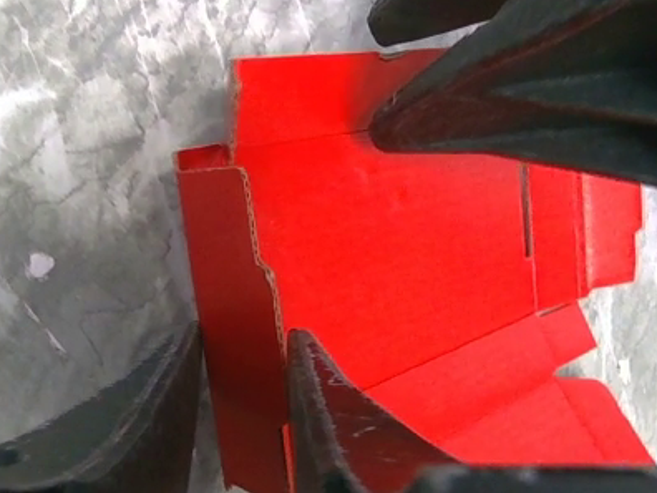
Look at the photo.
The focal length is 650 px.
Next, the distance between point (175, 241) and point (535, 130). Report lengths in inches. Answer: 3.8
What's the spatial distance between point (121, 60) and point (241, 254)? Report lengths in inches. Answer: 2.6
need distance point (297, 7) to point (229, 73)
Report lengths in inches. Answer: 1.6
